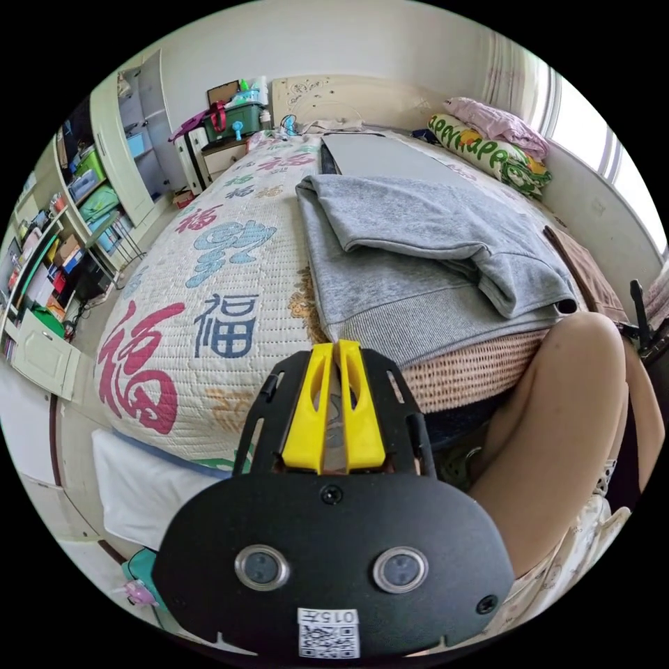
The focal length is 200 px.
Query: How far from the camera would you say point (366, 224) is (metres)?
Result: 0.324 m
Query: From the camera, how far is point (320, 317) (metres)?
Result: 0.274 m
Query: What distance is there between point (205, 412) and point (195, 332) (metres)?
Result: 0.130 m
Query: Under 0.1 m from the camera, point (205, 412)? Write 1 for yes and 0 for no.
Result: 0
